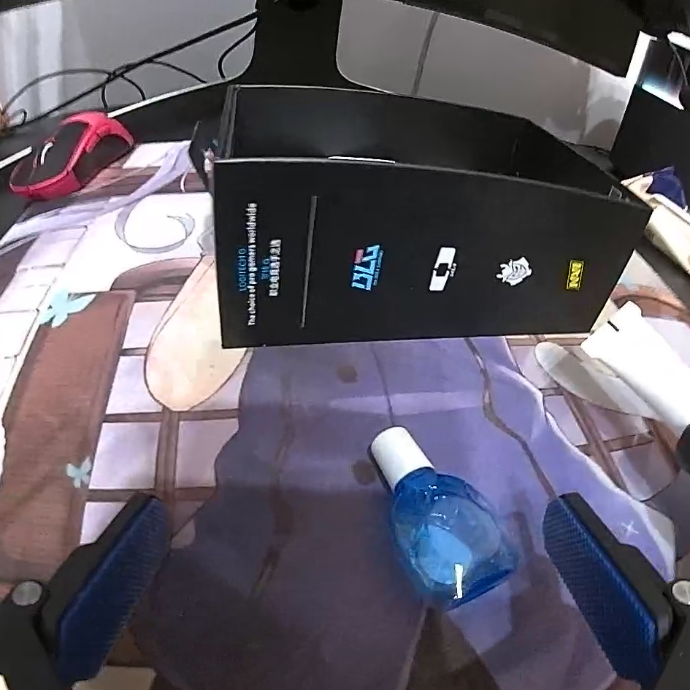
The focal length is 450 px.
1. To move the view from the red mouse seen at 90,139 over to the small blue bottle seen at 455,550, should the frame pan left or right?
Right
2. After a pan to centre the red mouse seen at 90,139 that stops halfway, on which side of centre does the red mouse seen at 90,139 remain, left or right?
Left
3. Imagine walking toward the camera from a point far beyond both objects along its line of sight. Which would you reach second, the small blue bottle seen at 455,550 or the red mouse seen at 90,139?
The small blue bottle
